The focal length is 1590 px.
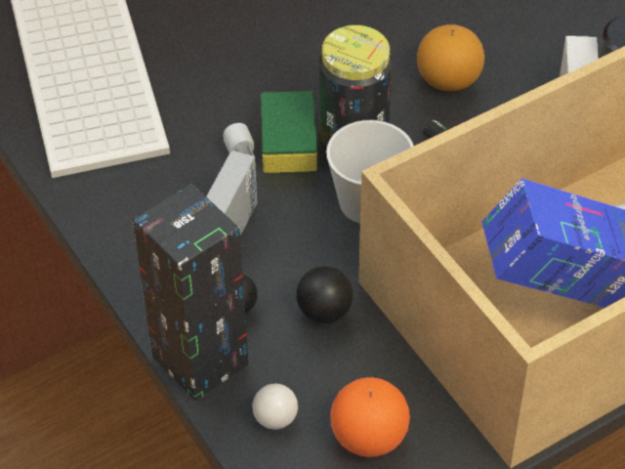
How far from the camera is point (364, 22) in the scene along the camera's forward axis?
1.876 meters

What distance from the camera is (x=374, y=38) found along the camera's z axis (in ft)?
5.418

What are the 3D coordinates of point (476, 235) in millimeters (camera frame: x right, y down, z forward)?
(171, 2, 1664)

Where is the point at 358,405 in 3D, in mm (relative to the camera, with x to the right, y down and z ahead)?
(42, 156, 1456)

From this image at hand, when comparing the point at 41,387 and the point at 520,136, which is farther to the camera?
the point at 41,387

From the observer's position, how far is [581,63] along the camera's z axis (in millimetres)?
1699

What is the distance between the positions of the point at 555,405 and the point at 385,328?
216 millimetres

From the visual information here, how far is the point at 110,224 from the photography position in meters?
1.682

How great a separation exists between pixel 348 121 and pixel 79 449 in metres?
1.101

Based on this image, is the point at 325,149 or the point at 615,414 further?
the point at 325,149

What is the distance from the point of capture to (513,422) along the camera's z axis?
143.8cm

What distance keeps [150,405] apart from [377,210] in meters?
1.216

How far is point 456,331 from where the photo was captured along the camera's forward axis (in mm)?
1463

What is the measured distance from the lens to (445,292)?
1.447 metres

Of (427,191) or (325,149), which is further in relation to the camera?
(325,149)

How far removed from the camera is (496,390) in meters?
1.440

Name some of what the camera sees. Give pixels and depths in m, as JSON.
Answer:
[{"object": "jar", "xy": [353, 79], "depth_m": 1.631}, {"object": "ball", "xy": [274, 406], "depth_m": 1.487}]

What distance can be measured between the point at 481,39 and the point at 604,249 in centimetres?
46.1
